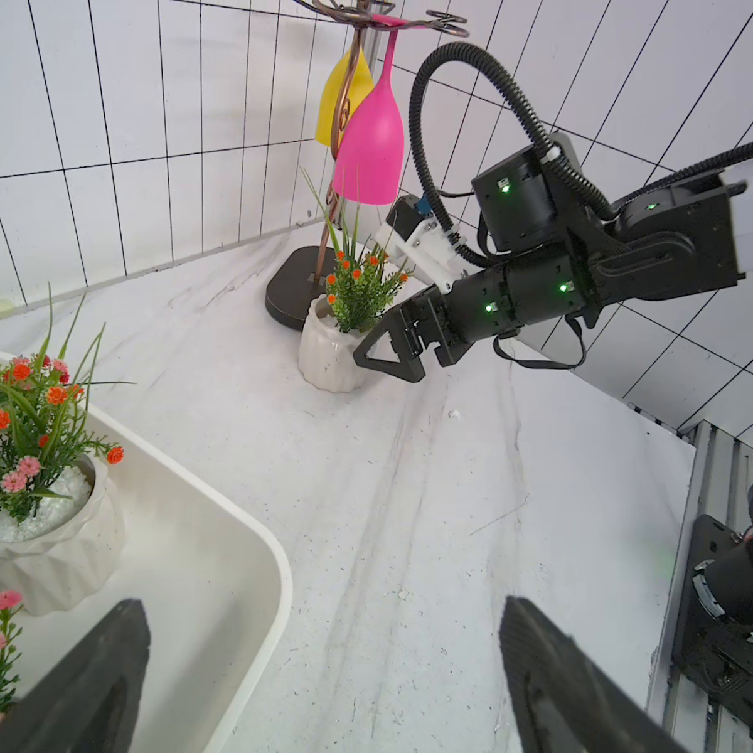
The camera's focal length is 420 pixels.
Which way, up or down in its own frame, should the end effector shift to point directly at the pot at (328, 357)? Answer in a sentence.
In the tool frame, pointing straight at the pot at (328, 357) requires the gripper to move down.

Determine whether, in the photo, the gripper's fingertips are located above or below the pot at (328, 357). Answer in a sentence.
In the photo, the gripper's fingertips are below the pot at (328, 357).

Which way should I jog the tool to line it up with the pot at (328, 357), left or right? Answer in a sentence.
Relative to the end effector, the pot at (328, 357) falls on the right.

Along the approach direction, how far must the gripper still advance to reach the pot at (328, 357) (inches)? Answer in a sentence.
Only counting the approach direction, the pot at (328, 357) is forward of the fingertip plane by 14.7 inches.

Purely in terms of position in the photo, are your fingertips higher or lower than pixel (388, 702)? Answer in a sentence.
In the photo, the fingertips appear higher than pixel (388, 702).

